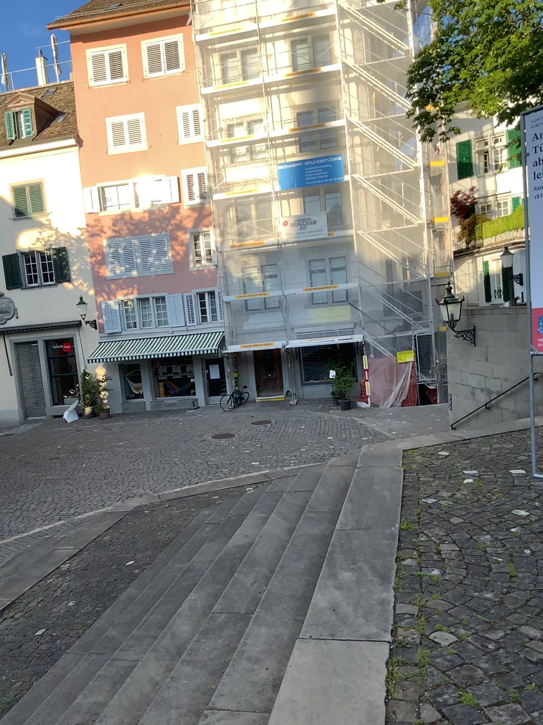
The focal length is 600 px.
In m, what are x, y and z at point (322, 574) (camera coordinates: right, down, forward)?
(0.26, 1.09, 3.00)

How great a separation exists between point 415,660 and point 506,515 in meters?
1.67

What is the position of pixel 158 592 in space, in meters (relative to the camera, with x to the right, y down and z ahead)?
(-0.84, 1.77, 4.52)

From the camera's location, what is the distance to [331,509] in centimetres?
431

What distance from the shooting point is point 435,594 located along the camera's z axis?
8.91ft

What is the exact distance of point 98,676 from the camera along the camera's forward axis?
340cm

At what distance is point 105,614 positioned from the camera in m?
4.73

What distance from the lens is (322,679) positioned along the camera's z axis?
2100 mm

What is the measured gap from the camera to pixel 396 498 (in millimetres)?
4145

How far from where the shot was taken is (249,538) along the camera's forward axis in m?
4.59

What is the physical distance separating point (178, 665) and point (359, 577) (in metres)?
0.98

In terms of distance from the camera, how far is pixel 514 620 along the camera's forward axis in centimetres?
245

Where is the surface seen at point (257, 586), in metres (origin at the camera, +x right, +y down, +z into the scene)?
(-0.07, 1.32, 3.44)

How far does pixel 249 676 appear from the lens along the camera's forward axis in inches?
95.0
